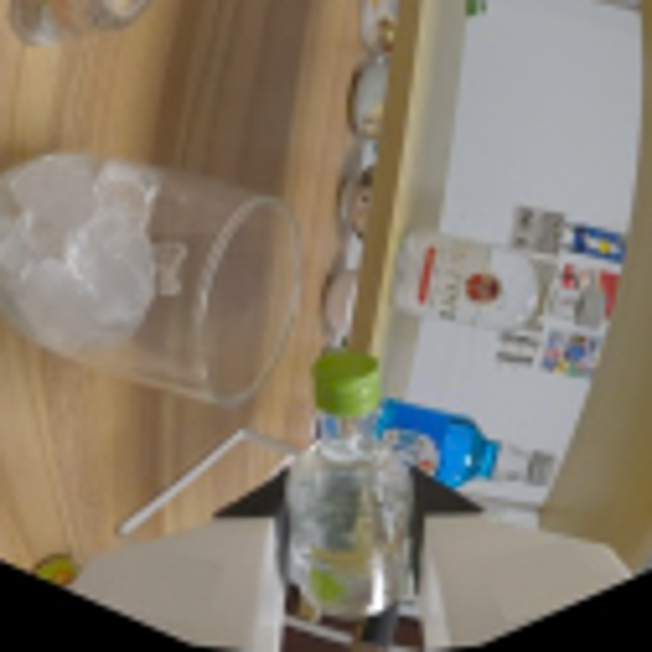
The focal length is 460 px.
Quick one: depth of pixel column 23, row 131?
About 0.156 metres
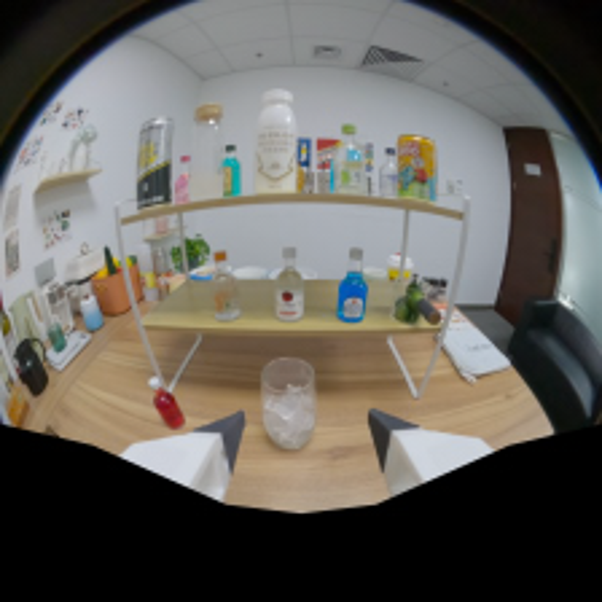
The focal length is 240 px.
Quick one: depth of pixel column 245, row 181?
About 1.836 metres
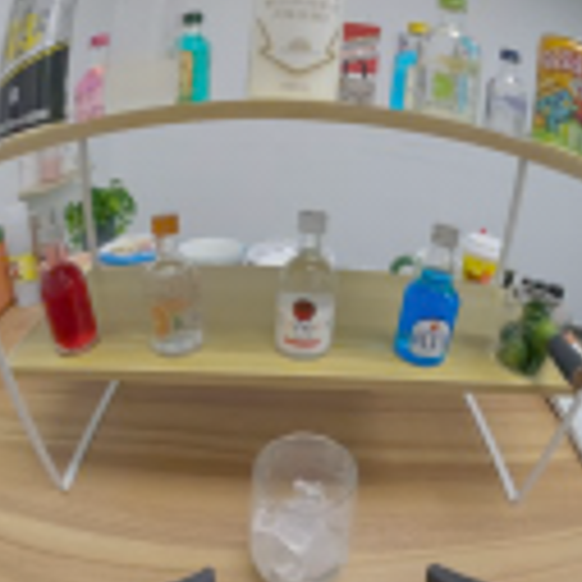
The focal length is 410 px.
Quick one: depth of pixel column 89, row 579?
About 0.241 metres
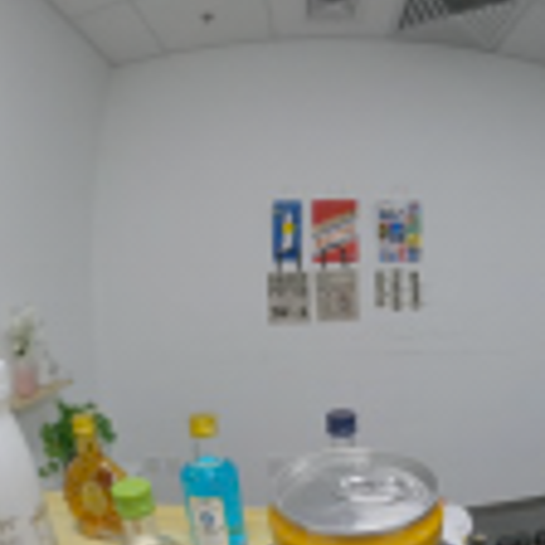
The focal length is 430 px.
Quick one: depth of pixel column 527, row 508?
About 1.775 metres
